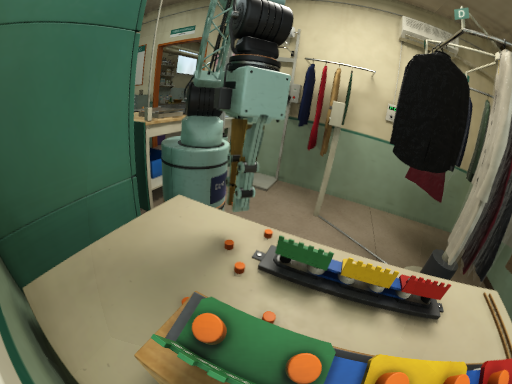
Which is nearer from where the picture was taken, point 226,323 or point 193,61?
point 226,323

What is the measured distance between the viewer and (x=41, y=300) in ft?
0.62

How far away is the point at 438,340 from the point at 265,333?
371 mm

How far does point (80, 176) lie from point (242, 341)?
1.628 feet

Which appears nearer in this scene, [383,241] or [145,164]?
[145,164]

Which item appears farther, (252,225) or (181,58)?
(181,58)

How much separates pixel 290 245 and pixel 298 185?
280.6cm

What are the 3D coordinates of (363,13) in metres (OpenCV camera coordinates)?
(1.387, -2.303, 1.843)

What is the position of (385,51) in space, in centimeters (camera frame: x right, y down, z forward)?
(162.6, -176.4, 194.6)

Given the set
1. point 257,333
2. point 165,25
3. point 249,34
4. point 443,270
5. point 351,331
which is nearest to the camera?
point 257,333

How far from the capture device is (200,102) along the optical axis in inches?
28.19

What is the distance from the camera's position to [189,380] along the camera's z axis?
0.11 metres

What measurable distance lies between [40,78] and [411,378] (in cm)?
62.6

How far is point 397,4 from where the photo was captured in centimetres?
157.9

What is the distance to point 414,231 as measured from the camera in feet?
7.32

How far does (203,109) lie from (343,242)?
175.7 centimetres

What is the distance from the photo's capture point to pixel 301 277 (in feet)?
1.14

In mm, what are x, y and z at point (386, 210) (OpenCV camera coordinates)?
(1847, 262, 2650)

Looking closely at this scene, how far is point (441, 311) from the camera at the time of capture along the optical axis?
266mm

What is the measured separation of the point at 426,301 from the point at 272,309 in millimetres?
297

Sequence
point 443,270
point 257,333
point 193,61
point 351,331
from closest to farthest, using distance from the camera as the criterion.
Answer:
point 257,333, point 351,331, point 443,270, point 193,61

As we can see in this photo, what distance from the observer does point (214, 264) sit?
14.53 inches

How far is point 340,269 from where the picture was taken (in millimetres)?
334
